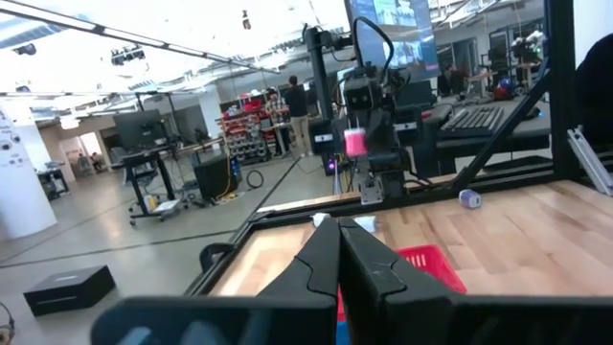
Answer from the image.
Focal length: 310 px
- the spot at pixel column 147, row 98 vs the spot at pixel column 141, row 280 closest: spot at pixel column 141, row 280
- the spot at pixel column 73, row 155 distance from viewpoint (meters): 5.21
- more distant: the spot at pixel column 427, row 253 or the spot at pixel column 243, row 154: spot at pixel column 243, row 154
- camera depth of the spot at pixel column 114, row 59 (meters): 4.81
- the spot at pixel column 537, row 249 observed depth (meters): 0.46
